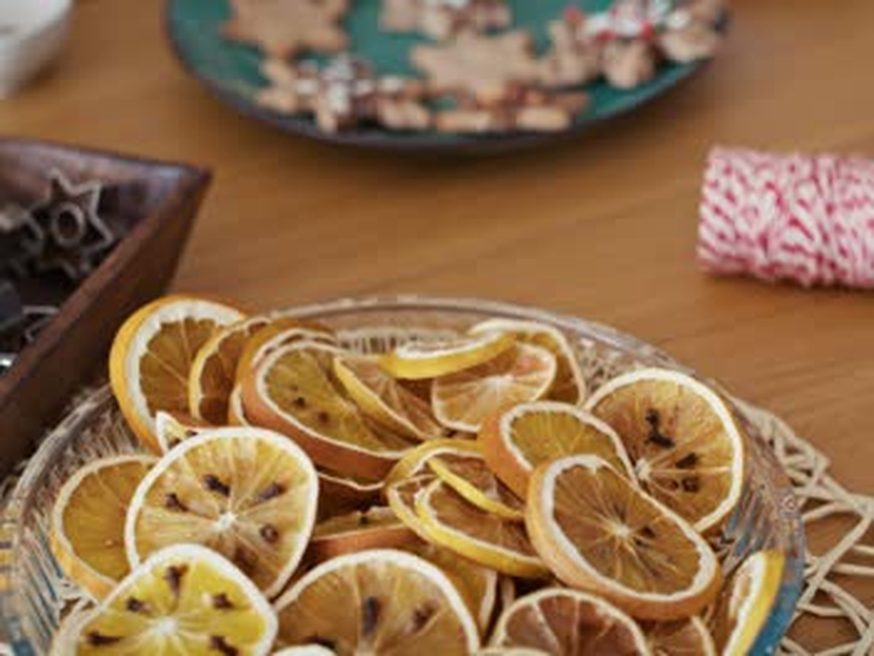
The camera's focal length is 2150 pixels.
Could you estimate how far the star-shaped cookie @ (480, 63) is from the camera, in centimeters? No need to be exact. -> 102 centimeters
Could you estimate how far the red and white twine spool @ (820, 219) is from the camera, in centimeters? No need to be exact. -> 90 centimeters
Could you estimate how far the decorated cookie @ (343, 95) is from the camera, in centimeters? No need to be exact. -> 97 centimeters
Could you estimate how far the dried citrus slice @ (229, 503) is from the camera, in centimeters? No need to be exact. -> 72 centimeters
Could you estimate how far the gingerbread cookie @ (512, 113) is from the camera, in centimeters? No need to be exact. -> 96 centimeters
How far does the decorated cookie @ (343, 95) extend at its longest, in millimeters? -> 76 millimeters
